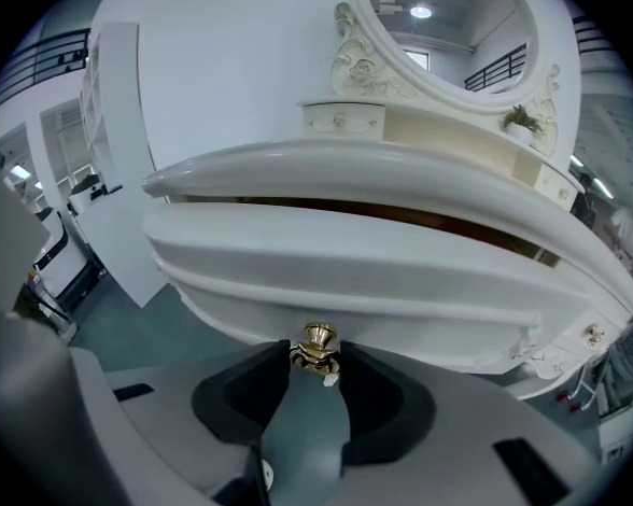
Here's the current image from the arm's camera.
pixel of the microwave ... Not visible.
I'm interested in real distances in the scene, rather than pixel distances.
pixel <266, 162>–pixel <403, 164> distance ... 69 mm.
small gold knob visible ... Y.
